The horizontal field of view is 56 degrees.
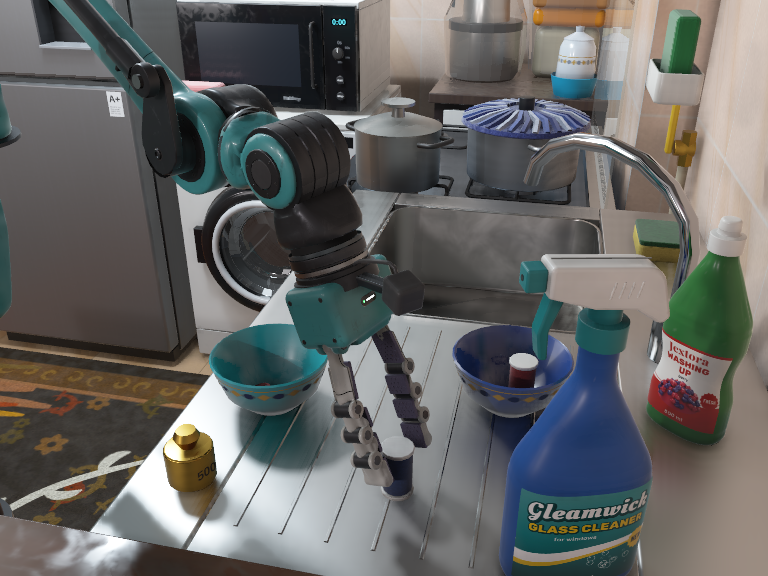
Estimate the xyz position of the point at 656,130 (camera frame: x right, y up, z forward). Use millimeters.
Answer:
(502, 290, 1324)

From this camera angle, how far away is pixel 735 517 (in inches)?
24.34

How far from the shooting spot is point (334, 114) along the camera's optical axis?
2.10 meters

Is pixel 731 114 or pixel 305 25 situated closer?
pixel 731 114

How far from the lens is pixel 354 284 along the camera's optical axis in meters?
0.56

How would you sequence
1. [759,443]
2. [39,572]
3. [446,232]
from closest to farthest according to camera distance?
[39,572], [759,443], [446,232]

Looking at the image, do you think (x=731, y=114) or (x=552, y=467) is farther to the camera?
(x=731, y=114)

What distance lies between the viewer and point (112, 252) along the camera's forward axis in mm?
2271

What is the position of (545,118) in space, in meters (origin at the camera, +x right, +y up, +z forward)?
(0.317, 0.332, 1.409)

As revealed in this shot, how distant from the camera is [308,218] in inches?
21.28

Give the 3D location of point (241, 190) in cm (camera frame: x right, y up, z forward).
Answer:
(-42.2, 28.8, 212.5)

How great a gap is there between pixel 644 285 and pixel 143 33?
195.7 centimetres

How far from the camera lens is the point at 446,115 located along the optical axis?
2154mm

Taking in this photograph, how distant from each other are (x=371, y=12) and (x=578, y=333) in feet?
5.99

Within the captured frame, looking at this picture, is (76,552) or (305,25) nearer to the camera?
(76,552)

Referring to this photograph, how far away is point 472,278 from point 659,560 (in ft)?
2.58

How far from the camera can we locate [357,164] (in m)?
1.47

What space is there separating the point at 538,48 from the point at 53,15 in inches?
56.65

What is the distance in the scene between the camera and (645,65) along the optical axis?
1.31 m

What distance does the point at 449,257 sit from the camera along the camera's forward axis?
131.5cm

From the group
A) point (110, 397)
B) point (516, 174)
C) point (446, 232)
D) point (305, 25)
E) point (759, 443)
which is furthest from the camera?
point (110, 397)

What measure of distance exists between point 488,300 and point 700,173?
0.42 metres

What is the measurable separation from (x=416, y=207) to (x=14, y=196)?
1.57 m
